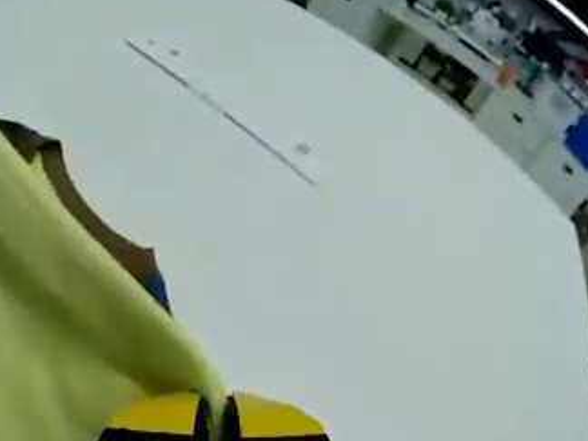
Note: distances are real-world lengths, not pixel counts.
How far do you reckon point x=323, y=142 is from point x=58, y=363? 33.8cm
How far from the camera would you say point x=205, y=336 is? 20.0cm
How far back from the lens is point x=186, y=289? 21.5cm
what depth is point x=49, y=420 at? 11.6cm
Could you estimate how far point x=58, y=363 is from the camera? 12.8cm
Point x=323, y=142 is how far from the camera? 40.8cm
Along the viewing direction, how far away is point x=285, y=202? 31.1cm
